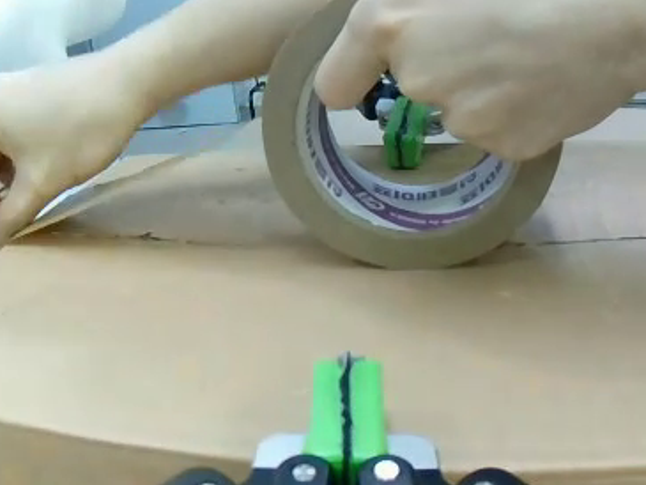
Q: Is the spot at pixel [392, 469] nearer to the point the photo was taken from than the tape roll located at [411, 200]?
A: Yep
